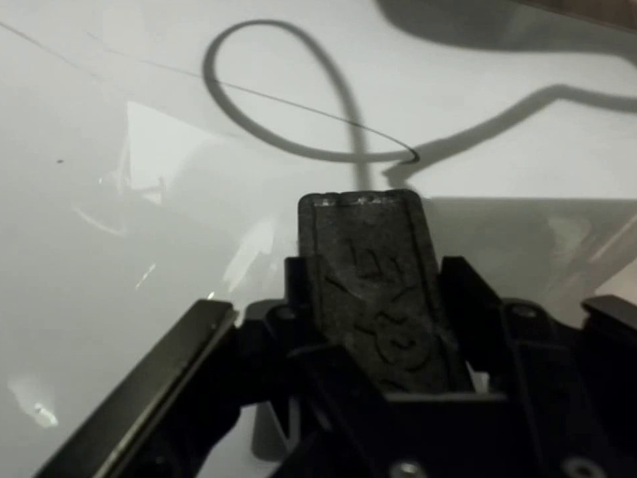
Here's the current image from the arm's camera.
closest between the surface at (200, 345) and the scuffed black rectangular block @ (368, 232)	surface at (200, 345)
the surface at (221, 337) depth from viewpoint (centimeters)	11.1
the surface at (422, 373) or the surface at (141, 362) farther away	surface at (422, 373)
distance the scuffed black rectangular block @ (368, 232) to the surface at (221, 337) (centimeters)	7.1
